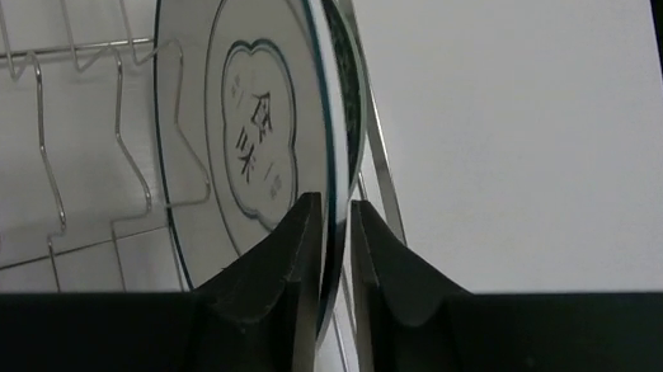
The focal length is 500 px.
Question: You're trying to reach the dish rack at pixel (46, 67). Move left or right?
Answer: Left

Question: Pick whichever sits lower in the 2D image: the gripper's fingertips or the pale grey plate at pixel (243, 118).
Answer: The gripper's fingertips

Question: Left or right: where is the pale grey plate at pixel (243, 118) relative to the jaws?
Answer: Left

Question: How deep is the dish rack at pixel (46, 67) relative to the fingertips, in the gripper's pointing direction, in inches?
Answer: 5.5 in

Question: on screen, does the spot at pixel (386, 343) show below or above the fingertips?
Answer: Below

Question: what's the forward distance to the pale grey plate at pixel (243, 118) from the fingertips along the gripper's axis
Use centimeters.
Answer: 6.8 cm

